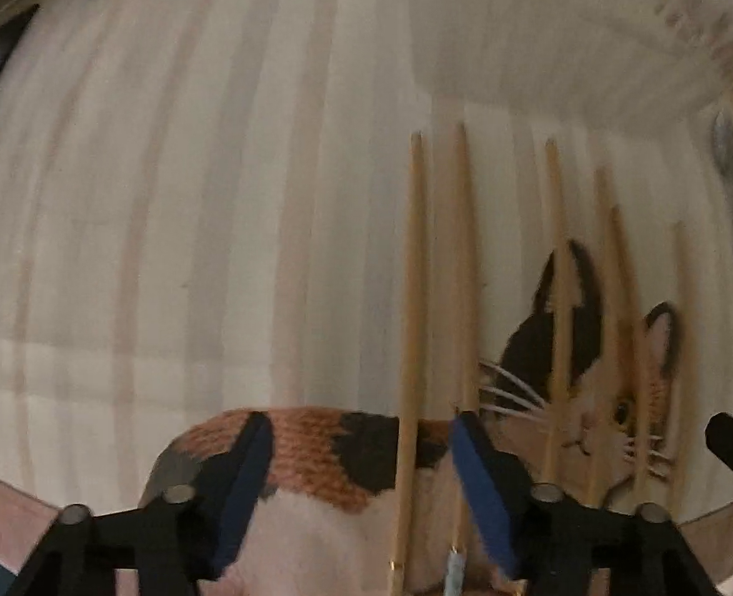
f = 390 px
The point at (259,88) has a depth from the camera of 15.9 cm.
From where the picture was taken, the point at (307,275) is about 14.7 cm away.
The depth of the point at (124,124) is 15.6 cm.
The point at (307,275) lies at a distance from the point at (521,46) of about 17.0 cm.
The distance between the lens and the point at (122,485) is 13.4 cm.
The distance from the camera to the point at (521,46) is 16.5 cm.
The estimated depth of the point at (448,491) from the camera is 13.6 cm.
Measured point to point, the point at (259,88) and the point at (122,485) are 19.6 cm apart.
